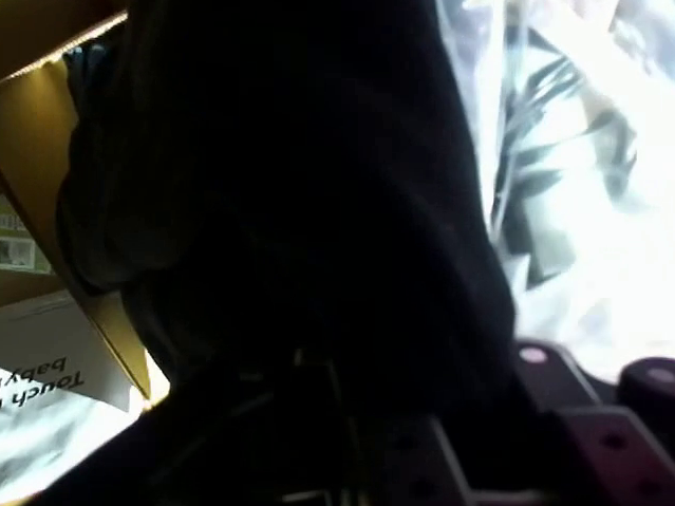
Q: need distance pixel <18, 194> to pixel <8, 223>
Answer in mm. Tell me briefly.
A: The distance from pixel <18, 194> to pixel <8, 223> is 252 millimeters.
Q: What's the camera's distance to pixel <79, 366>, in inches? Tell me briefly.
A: The z-distance from the camera to pixel <79, 366> is 29.6 inches.
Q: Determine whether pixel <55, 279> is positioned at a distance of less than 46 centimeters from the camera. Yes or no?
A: no
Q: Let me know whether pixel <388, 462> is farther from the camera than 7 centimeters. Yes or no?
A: yes
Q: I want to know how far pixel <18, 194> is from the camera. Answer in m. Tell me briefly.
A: The camera is separated from pixel <18, 194> by 0.584 meters.
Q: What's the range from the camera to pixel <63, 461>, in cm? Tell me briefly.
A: The distance between the lens and pixel <63, 461> is 65.0 centimeters.
